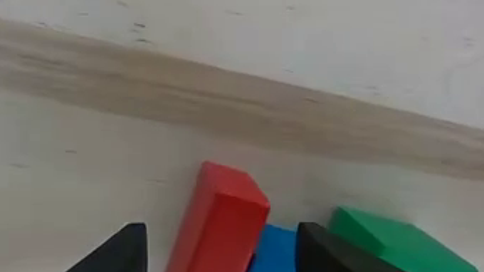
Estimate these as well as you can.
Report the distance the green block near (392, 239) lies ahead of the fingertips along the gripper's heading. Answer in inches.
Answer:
Approximately 0.6 in.
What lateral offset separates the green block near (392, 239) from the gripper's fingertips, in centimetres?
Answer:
Best guess: 4.5 cm right.
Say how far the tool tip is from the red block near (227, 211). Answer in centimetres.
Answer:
Around 0.8 cm to the red block near (227, 211).
